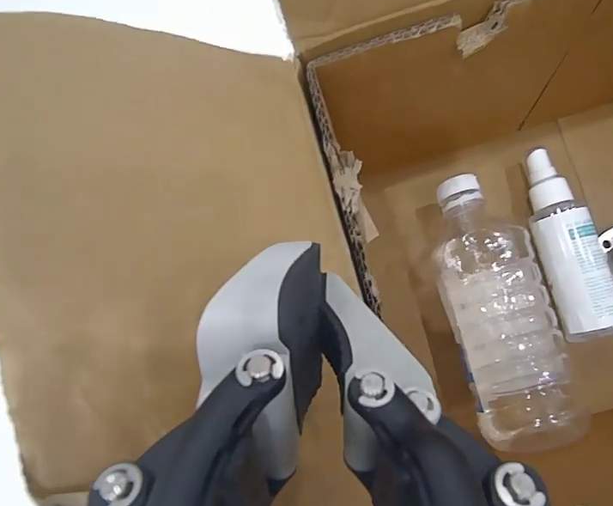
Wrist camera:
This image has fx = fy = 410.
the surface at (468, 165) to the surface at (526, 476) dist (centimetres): 29.9
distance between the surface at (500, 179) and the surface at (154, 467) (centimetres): 32.6
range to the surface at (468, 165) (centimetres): 33.1
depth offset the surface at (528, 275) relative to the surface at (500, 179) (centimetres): -5.6
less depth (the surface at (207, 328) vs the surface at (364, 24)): surface at (207, 328)
